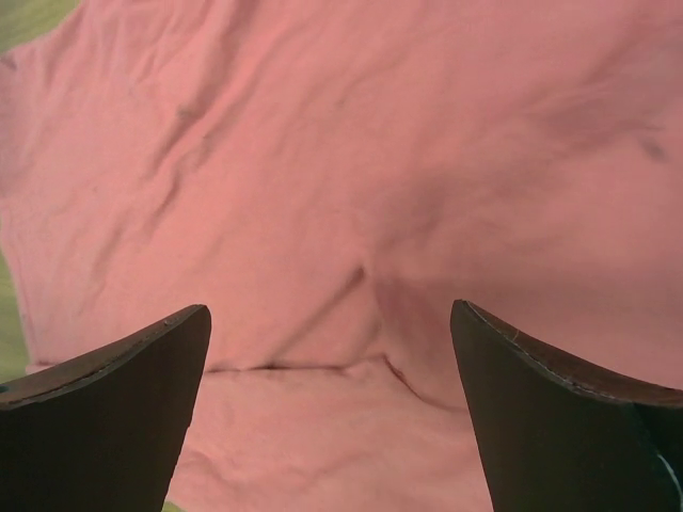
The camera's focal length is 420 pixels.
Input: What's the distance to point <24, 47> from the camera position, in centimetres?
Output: Approx. 35.3 centimetres.
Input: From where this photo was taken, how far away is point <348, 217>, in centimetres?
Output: Approx. 23.3 centimetres.
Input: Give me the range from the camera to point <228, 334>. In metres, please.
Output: Approx. 0.284 metres.
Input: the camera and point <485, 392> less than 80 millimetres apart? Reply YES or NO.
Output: NO.
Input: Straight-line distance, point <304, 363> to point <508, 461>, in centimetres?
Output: Approx. 17.2 centimetres.
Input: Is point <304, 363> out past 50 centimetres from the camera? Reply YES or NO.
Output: NO.
